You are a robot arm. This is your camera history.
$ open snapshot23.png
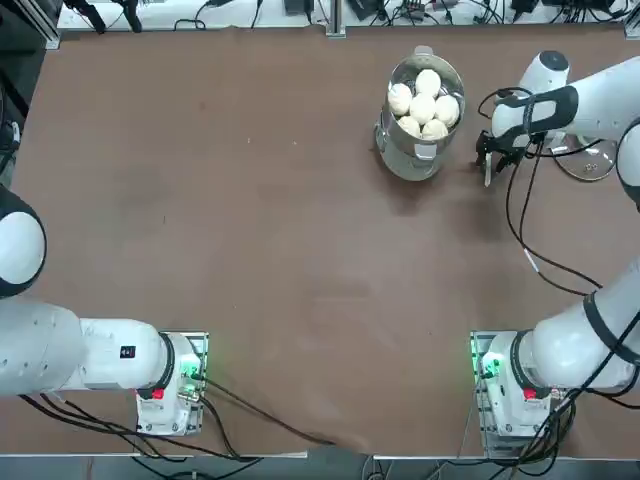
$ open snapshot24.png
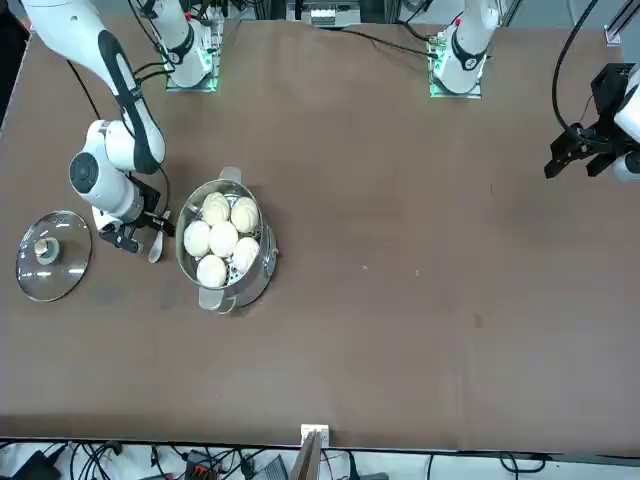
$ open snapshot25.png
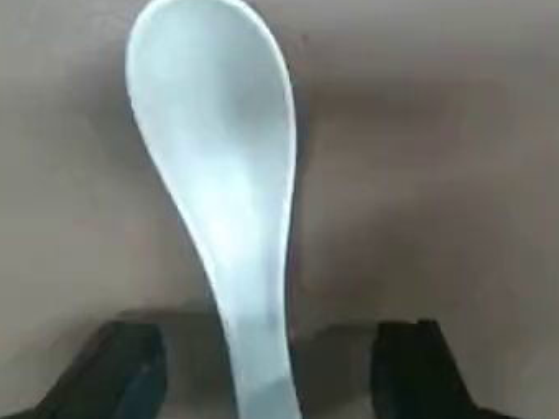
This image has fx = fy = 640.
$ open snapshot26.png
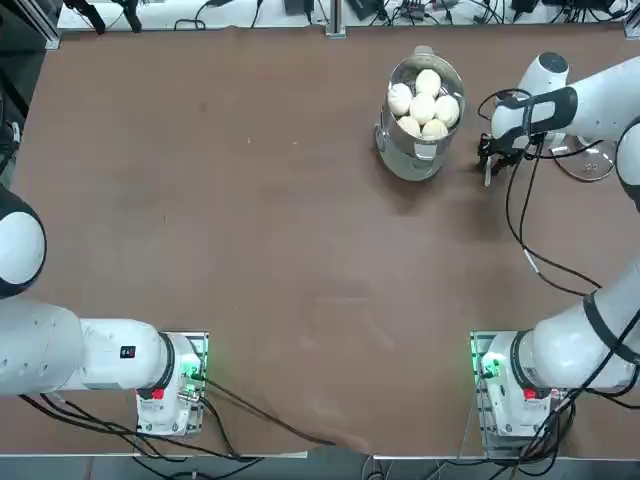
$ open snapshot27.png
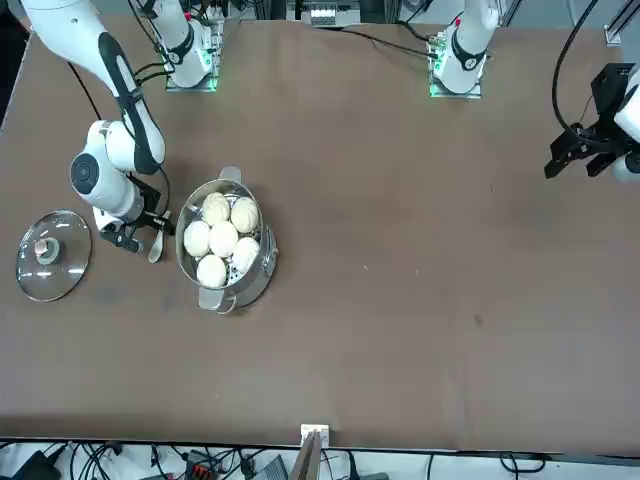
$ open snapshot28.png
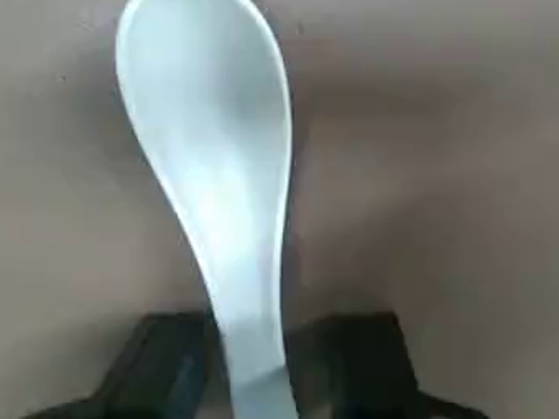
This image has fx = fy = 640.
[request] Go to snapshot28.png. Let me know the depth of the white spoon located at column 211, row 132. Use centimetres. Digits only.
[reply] 14.5
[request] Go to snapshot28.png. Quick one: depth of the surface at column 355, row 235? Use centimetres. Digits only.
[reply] 15.8
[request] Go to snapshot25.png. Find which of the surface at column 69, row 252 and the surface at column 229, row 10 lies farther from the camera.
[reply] surface at column 69, row 252
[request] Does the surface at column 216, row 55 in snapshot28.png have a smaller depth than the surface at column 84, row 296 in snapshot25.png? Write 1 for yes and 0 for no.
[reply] 1
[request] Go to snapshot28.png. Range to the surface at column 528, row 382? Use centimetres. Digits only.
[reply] 16.9
